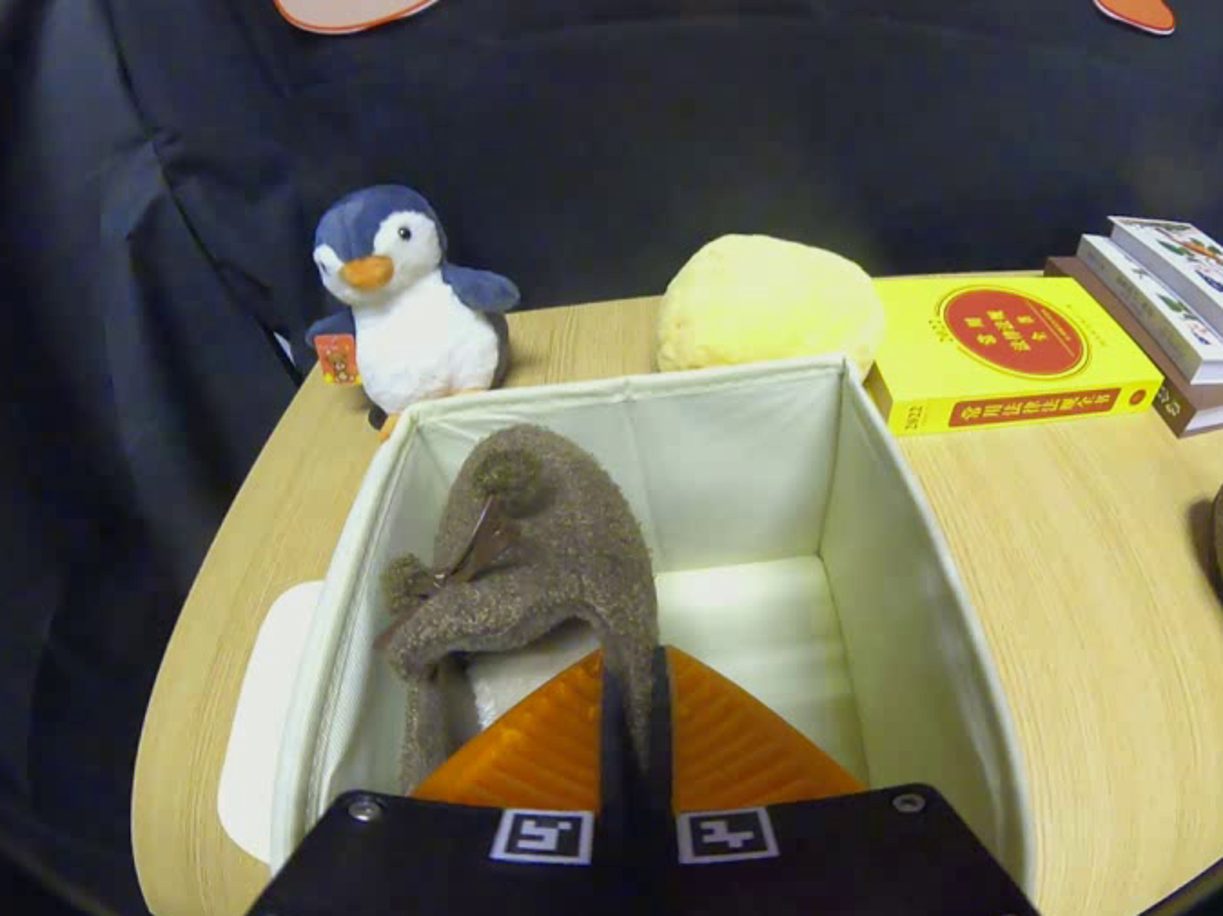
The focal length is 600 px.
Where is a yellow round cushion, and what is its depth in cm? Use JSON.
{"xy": [768, 302], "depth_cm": 35.6}
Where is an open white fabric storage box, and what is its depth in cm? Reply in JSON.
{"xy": [913, 534], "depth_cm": 17.0}
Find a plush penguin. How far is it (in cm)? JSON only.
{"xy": [409, 302], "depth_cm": 40.8}
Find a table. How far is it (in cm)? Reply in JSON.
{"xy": [1096, 681], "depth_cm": 22.1}
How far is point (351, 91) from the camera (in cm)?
51.6
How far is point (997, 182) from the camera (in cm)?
53.7
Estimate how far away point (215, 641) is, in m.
0.306
